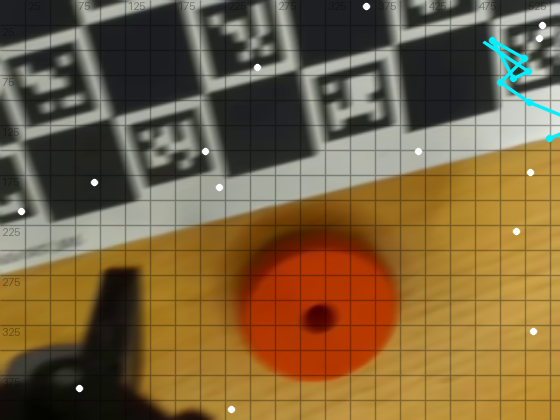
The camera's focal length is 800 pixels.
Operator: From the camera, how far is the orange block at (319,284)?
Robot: ~18.4 cm
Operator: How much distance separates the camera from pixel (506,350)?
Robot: ~21.0 cm
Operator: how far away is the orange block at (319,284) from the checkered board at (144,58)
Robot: ~6.5 cm
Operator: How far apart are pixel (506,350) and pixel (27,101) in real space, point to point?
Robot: ~13.4 cm
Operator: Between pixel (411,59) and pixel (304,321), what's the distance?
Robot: ~6.5 cm
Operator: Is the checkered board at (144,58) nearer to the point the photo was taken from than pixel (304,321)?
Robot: Yes
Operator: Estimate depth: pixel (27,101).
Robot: ~15.8 cm
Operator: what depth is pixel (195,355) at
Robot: ~19.9 cm
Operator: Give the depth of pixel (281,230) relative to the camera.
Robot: ~18.8 cm
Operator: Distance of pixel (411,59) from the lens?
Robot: ~16.7 cm
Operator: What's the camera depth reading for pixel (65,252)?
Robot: ~17.6 cm
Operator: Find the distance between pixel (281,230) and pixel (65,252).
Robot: ~5.0 cm
